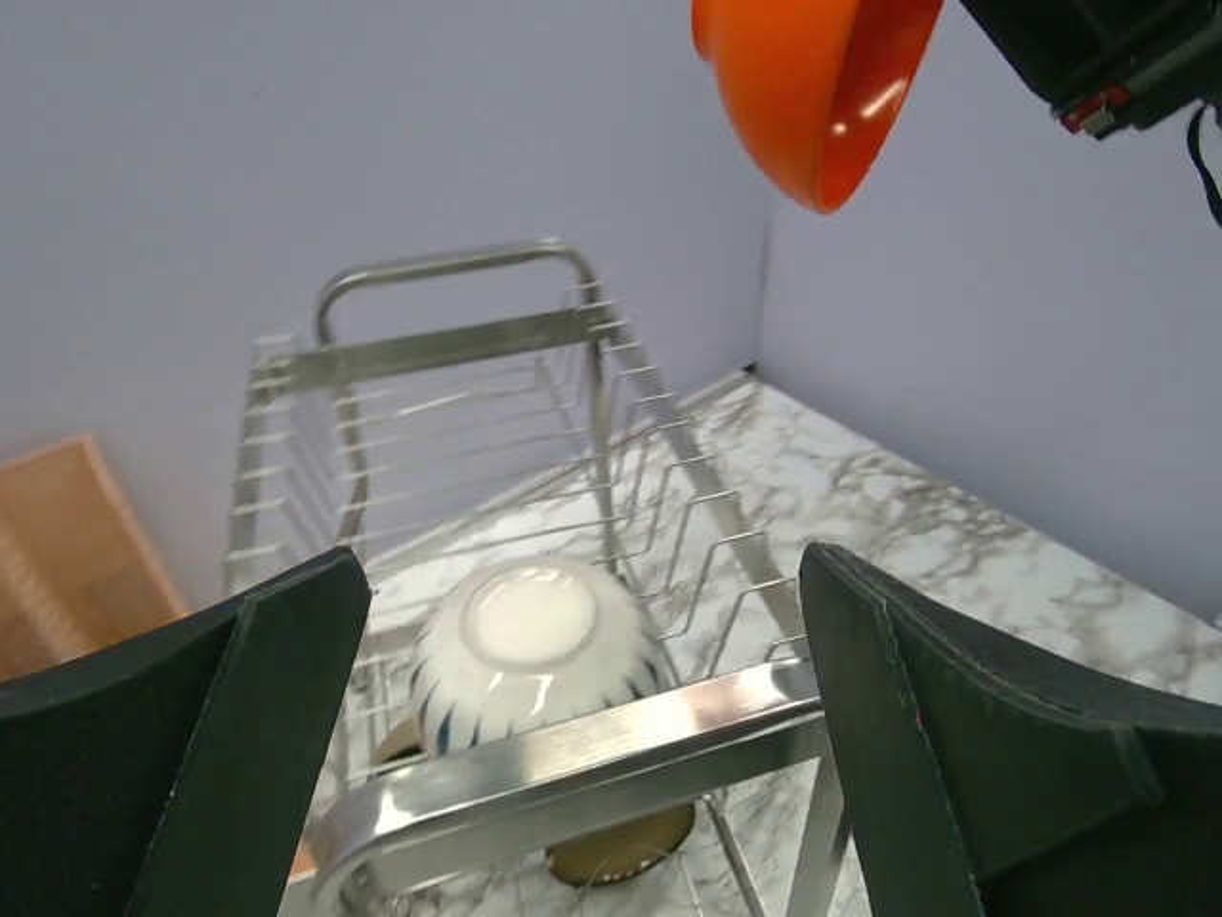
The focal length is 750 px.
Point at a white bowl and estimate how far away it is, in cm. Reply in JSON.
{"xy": [541, 640], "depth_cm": 29.1}
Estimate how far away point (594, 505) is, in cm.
93.0
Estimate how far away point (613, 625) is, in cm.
30.1
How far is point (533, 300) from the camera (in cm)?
84.6
